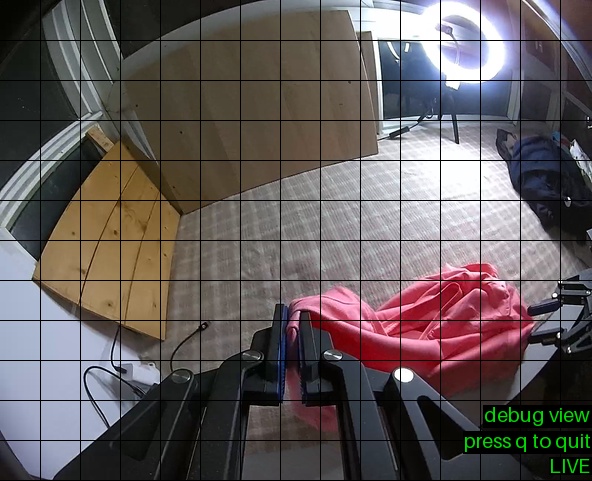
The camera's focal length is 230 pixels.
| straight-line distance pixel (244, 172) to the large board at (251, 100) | 16.6 cm |
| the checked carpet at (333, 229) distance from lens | 41.1 cm |
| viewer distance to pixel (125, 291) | 30.4 cm |
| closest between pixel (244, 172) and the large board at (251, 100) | the large board at (251, 100) |
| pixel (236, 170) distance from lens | 47.3 cm |
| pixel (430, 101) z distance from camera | 52.5 cm |
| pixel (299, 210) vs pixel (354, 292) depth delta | 11.8 cm |
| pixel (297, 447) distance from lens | 22.3 cm |
